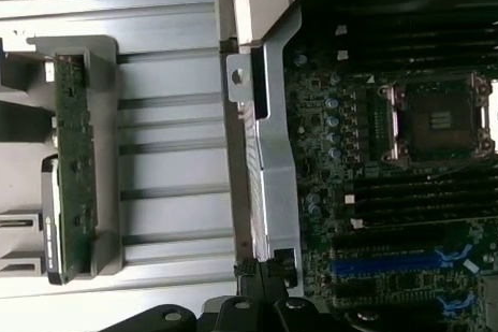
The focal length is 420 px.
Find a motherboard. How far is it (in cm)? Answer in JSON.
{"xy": [434, 124], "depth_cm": 35.3}
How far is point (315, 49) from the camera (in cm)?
35.0
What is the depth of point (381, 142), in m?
0.354
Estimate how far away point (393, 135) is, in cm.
35.3
